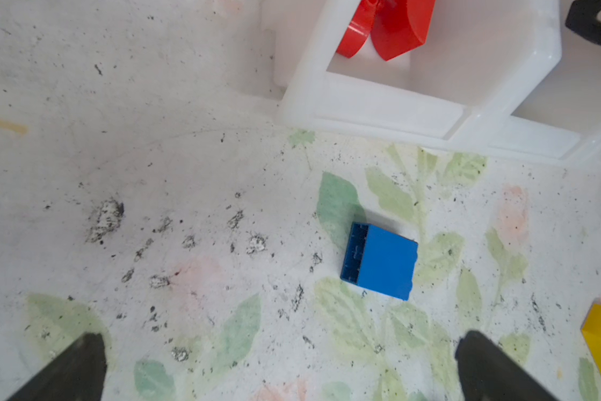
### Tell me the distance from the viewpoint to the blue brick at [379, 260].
Approximately 0.19 metres.

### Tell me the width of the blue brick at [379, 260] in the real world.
Approximately 0.04 metres.

